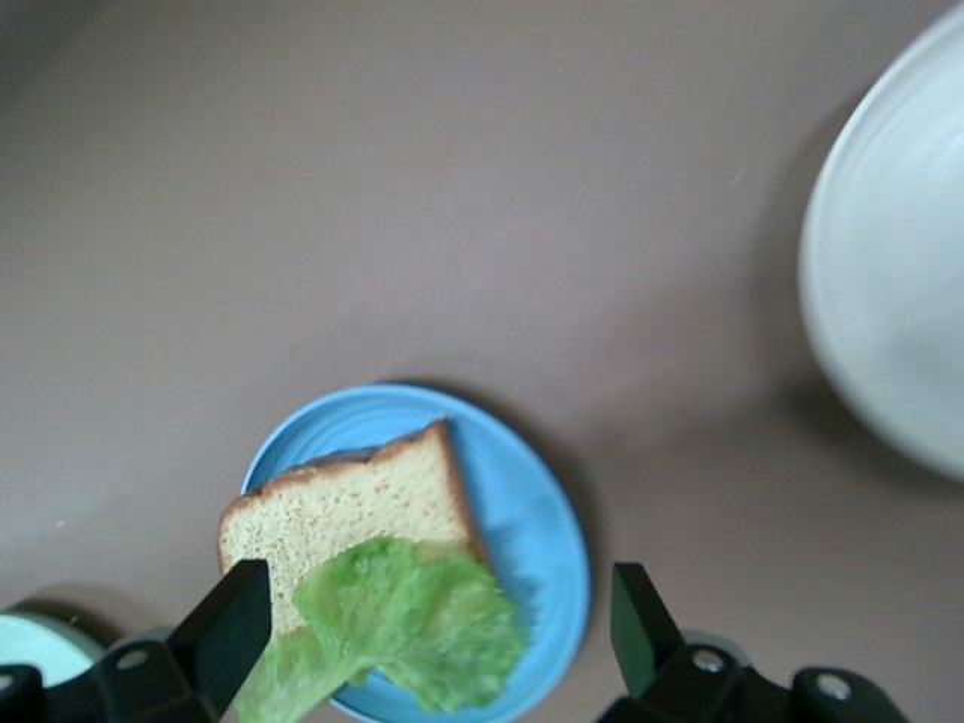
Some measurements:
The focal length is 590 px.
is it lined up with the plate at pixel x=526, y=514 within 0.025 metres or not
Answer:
no
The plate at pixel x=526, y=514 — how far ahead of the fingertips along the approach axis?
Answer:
14.1 centimetres
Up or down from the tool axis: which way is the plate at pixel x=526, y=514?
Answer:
down
